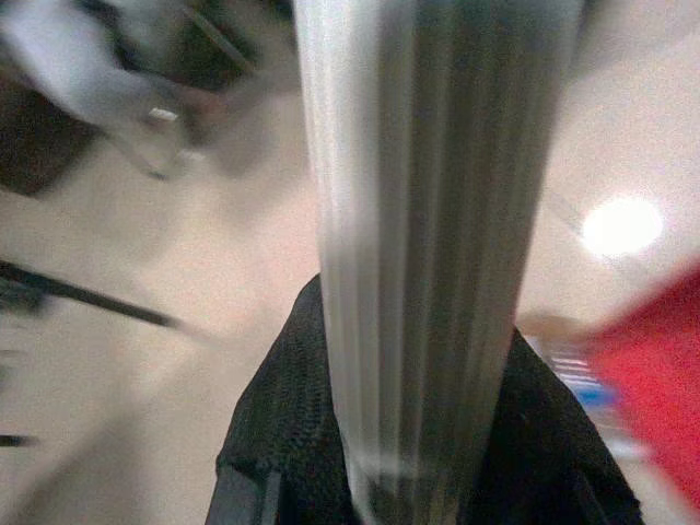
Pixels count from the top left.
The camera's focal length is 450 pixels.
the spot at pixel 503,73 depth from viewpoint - 47mm
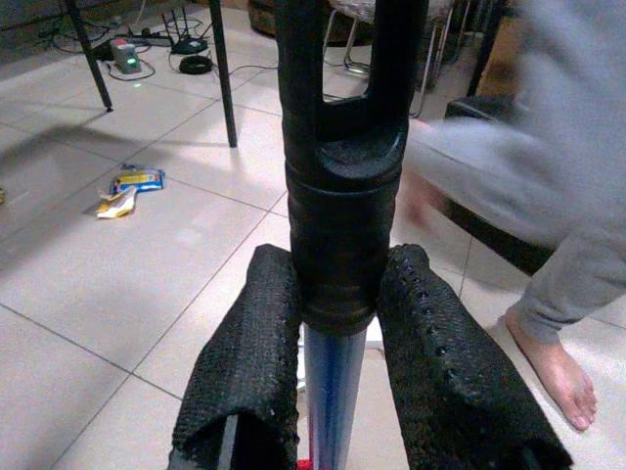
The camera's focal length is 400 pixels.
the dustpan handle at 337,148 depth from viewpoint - 72mm
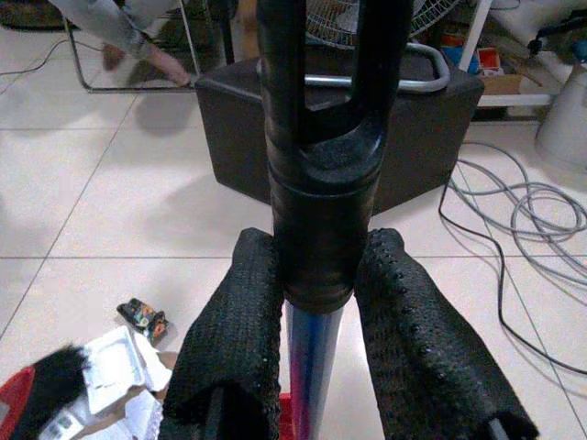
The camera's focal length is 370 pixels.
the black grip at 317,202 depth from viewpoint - 73mm
